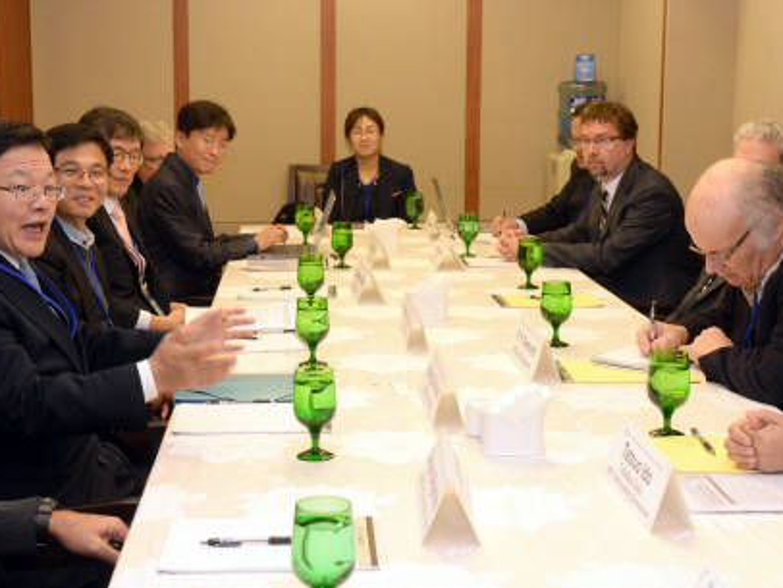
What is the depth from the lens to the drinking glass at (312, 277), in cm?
361.1
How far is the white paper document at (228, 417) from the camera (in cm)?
231.6
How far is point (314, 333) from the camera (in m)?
2.709
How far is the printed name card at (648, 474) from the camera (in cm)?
176.5
